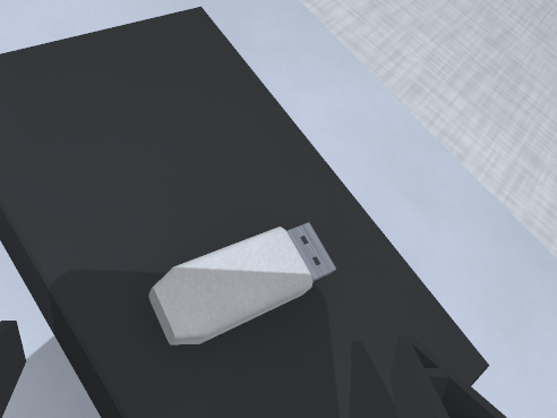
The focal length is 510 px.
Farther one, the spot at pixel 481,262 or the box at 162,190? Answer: The spot at pixel 481,262 sits farther back.
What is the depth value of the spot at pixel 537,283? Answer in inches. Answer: Estimated at 8.2 inches.
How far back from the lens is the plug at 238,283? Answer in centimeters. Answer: It's 11.4 centimeters away.
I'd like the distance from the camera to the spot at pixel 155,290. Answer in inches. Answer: About 4.3 inches.
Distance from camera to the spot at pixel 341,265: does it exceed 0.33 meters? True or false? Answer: False
